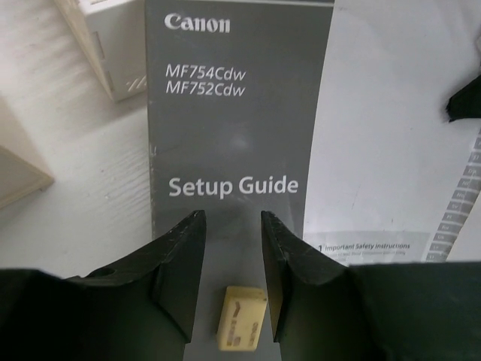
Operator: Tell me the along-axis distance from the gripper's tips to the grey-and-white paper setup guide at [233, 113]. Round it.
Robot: Around 0.04 m.
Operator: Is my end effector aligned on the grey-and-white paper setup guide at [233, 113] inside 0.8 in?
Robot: No.
